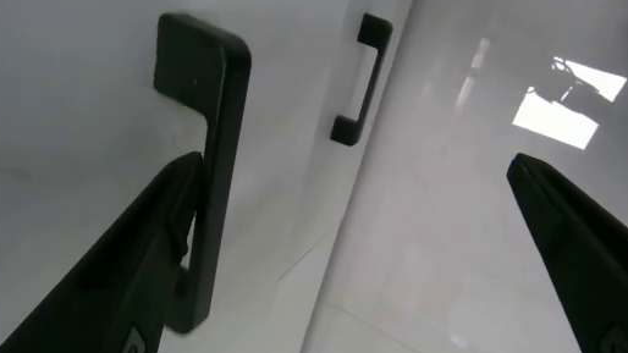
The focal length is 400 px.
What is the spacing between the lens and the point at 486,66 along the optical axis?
0.457 m

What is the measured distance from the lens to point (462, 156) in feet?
1.633

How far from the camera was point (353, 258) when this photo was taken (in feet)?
2.022

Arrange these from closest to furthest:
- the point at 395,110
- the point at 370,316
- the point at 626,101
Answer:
the point at 626,101
the point at 395,110
the point at 370,316

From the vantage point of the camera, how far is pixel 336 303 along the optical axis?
65.9 cm

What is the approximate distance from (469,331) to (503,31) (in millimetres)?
401

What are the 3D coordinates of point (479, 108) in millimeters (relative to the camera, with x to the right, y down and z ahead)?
(197, -81, 473)

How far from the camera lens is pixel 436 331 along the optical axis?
1.917 feet

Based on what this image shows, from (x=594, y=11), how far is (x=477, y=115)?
0.492ft

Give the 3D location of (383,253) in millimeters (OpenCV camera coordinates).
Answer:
(103, 116, 592)

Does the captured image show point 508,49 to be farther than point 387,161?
No

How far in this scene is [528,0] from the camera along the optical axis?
0.422 metres

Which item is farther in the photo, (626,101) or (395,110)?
(395,110)

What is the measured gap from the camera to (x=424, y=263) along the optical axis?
22.17 inches

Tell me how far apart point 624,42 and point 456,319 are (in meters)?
0.396

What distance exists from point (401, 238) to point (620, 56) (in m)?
0.331

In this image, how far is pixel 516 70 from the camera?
0.444 meters
